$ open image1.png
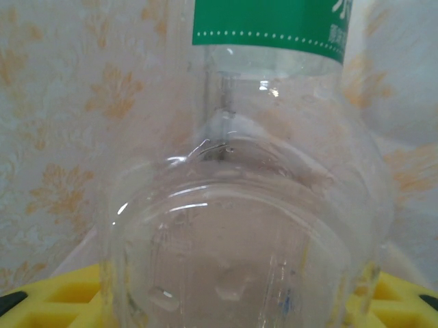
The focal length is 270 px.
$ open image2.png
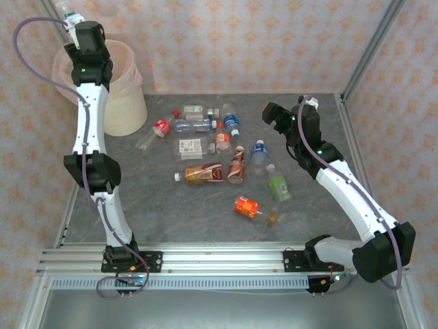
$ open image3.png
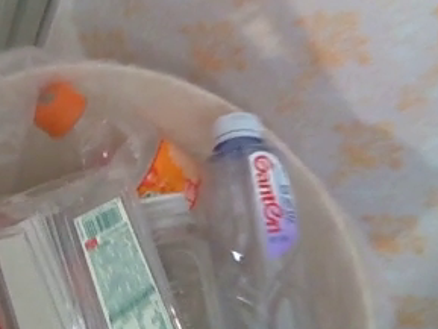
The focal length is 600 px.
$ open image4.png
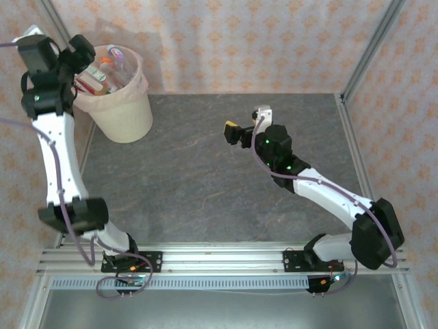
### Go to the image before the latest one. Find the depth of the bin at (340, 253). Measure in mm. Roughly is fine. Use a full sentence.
The bin at (340, 253) appears at a camera distance of 362 millimeters.

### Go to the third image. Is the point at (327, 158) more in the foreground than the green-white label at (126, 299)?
No.

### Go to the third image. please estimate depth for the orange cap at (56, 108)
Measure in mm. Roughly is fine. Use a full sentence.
Seen from the camera, the orange cap at (56, 108) lies at a depth of 354 millimeters.

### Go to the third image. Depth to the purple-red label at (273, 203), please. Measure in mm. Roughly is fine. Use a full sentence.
The purple-red label at (273, 203) lies at roughly 347 millimeters from the camera.

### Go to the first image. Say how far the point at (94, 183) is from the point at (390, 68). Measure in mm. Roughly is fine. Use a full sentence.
A string stretched from the point at (94, 183) to the point at (390, 68) would measure 275 millimeters.

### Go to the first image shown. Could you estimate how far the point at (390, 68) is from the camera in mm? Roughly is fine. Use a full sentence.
Looking through the camera, the point at (390, 68) is about 214 millimeters away.

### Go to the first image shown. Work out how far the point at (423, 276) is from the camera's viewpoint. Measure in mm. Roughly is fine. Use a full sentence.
The distance between the lens and the point at (423, 276) is 285 millimeters.

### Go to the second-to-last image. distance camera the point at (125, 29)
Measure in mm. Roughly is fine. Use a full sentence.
The z-distance from the camera to the point at (125, 29) is 475 millimeters.

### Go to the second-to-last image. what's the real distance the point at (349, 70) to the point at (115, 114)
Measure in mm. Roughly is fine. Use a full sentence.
The 3D distance between the point at (349, 70) and the point at (115, 114) comes to 172 millimeters.

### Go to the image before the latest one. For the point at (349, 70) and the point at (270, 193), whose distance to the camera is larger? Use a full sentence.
Of the point at (349, 70) and the point at (270, 193), the one farther from the camera is the point at (349, 70).

